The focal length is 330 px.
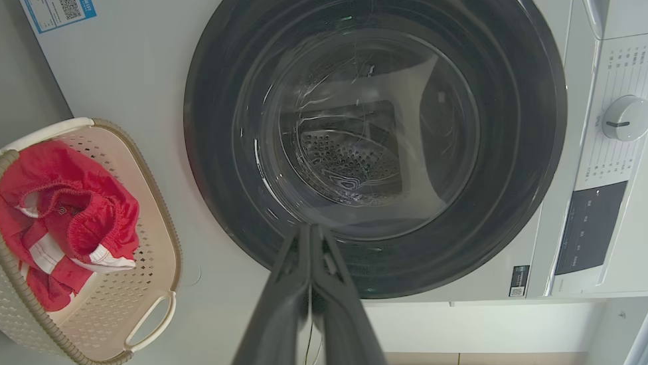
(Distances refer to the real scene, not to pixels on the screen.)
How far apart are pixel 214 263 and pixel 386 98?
37.4 cm

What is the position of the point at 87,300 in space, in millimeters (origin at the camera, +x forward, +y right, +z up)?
(468, -362, -181)

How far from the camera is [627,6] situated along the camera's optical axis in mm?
315

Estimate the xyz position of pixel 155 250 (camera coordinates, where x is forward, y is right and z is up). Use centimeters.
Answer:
(48.9, -26.1, -10.6)

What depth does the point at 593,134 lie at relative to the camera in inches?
14.61

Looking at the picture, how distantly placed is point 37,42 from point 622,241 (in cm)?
80.2

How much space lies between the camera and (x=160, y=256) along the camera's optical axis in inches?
19.37

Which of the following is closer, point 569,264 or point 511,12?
point 511,12

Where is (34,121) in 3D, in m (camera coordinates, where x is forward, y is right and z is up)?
(0.437, -0.405, 0.086)

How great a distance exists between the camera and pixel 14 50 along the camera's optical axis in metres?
0.40

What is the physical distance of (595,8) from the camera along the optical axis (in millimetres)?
318

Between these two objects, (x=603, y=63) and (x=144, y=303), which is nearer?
(x=603, y=63)

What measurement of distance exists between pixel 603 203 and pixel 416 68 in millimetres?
288

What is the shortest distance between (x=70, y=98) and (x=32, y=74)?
0.06m

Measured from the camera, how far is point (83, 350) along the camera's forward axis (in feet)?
1.29

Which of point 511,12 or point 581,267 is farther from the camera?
point 581,267

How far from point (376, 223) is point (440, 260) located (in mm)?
105

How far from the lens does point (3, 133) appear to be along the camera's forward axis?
0.41 meters

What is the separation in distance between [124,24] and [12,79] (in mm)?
189

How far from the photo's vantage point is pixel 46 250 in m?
0.35

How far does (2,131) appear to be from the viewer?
0.41 metres
